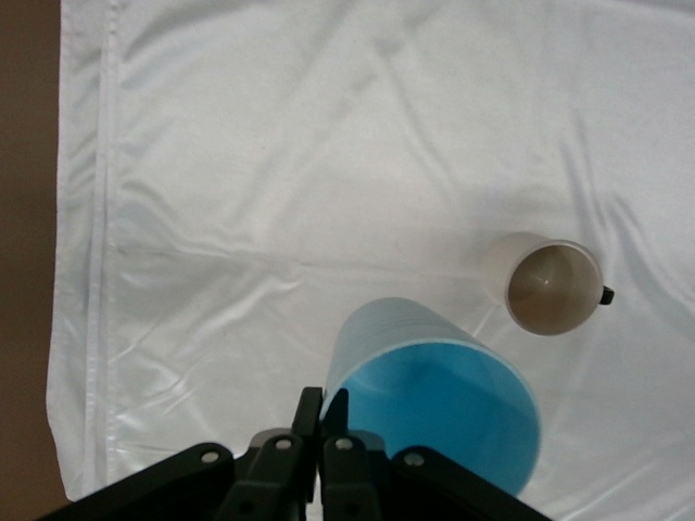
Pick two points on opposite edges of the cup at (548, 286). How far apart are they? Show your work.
True size: about 11.0 cm
Edge pixels: (511, 234), (577, 325)
Size in pixels = sqrt((577 - 511)^2 + (325 - 234)^2) = 112 px
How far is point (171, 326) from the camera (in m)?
0.48
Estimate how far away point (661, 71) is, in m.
0.43
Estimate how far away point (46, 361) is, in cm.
48.5
